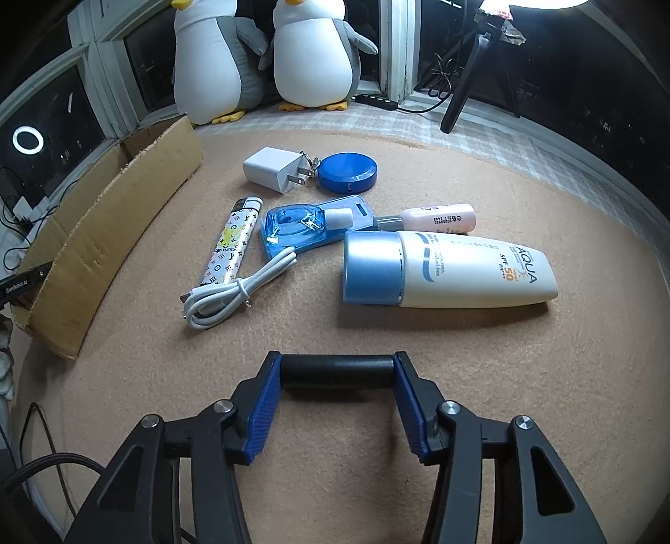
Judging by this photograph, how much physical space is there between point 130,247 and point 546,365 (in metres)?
0.334

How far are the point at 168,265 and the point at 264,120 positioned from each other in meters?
0.268

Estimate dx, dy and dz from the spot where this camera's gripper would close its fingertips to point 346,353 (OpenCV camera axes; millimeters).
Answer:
(4, -4, 2)

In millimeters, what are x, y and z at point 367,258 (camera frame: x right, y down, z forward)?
(15, -16, 126)

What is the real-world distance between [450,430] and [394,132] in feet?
0.988

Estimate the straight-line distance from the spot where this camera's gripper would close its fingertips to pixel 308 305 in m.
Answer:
0.038

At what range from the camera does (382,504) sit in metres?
0.090

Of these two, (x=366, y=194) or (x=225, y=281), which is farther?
(x=366, y=194)

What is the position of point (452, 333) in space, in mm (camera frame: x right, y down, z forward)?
(64, 23, 133)

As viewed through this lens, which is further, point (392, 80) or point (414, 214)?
point (392, 80)

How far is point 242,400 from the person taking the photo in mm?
80

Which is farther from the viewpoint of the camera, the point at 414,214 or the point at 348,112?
the point at 348,112

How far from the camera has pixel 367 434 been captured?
110 mm

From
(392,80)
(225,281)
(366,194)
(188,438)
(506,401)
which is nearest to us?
(188,438)

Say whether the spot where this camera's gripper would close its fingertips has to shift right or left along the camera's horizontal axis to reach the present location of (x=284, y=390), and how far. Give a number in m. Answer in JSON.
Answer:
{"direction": "left", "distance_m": 0.028}

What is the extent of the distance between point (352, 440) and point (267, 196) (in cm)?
18.9

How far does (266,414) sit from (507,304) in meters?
0.136

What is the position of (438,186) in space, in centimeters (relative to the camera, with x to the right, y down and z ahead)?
(8.9, -9.2, 20.0)

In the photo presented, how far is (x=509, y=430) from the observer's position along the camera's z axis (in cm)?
6.2

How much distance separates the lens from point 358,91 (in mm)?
339

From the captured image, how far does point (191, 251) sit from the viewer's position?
0.578 feet

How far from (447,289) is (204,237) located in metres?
0.176

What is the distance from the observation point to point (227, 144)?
26.9 cm

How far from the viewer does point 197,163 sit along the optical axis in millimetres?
236

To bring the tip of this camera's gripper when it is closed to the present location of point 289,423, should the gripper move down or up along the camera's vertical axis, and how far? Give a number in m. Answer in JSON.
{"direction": "down", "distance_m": 0.028}

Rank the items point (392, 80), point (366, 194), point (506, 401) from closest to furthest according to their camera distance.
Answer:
point (506, 401), point (366, 194), point (392, 80)

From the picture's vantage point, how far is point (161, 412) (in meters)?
0.115
